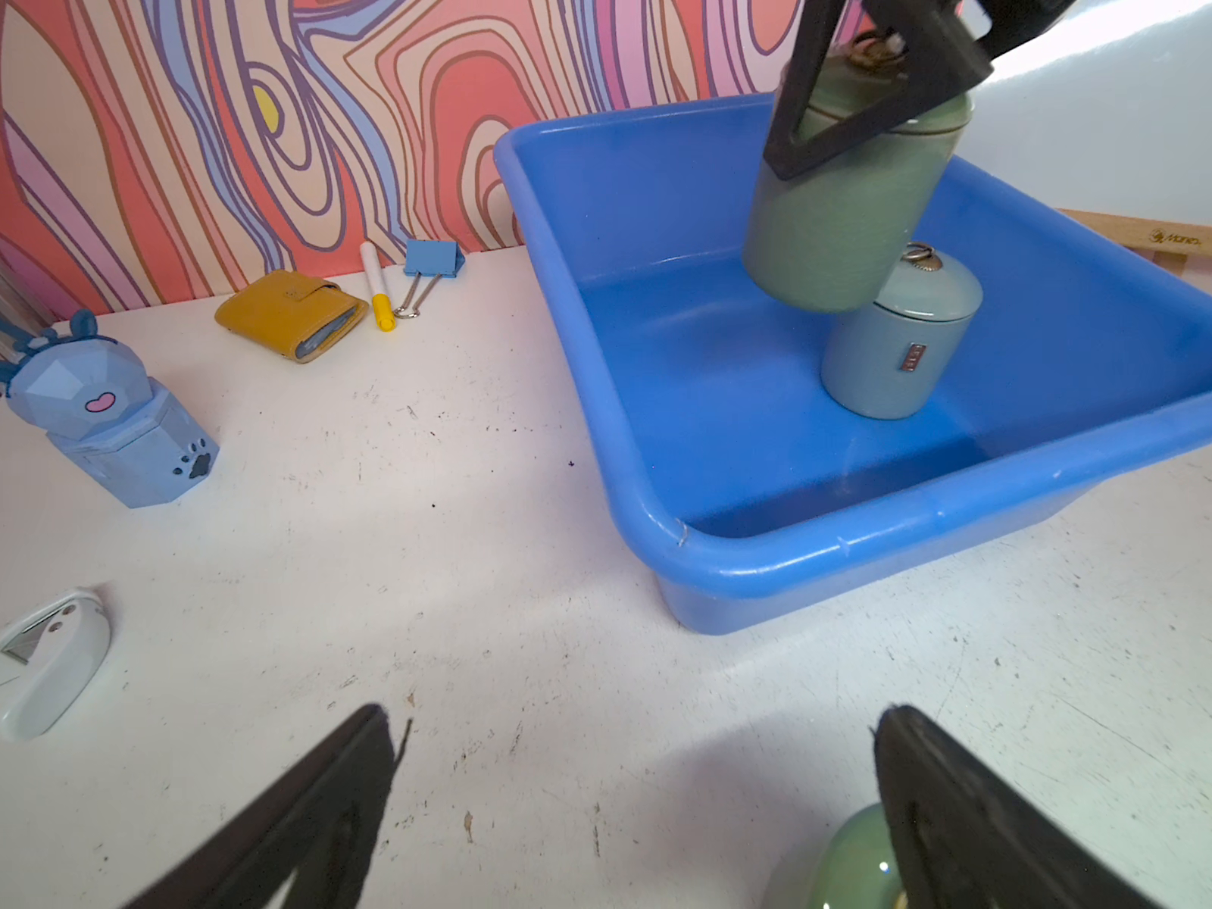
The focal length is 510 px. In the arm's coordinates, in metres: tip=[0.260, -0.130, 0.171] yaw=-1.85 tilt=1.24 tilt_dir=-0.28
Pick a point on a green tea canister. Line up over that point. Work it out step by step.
Green tea canister: at (840, 213)
Going straight down, the gripper lands at: (634, 864)
Offset right in the image ~ 0.095 m
Offset up in the image ~ 0.203 m
Image right, in the arm's axes = (cos(yaw), sin(yaw)) = (cos(-1.85), sin(-1.85)) = (-0.276, -0.961)
Image up, in the arm's axes = (-sin(yaw), cos(yaw)) = (0.961, -0.276)
Move = offset right * image right + offset up * image up = 0.095 * (-0.276, -0.961) + 0.203 * (0.961, -0.276) = (0.169, -0.147) m
Target = tip + move = (0.260, -0.130) + (0.169, -0.147) = (0.429, -0.277) m
Length of the move = sqrt(0.169**2 + (-0.147)**2) = 0.224 m
Lined up already (within 0.02 m)? 0.224 >= 0.02, so no
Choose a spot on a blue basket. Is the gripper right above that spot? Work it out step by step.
Blue basket: at (927, 505)
Going straight down, the gripper lands at: (634, 864)
Offset right in the image ~ 0.099 m
Offset up in the image ~ 0.075 m
Image right, in the arm's axes = (cos(yaw), sin(yaw)) = (cos(-1.85), sin(-1.85)) = (-0.276, -0.961)
Image up, in the arm's axes = (-sin(yaw), cos(yaw)) = (0.961, -0.276)
Move = offset right * image right + offset up * image up = 0.099 * (-0.276, -0.961) + 0.075 * (0.961, -0.276) = (0.045, -0.116) m
Target = tip + move = (0.260, -0.130) + (0.045, -0.116) = (0.305, -0.246) m
Length of the move = sqrt(0.045**2 + (-0.116)**2) = 0.124 m
Lined up (within 0.02 m)? 0.124 >= 0.02, so no
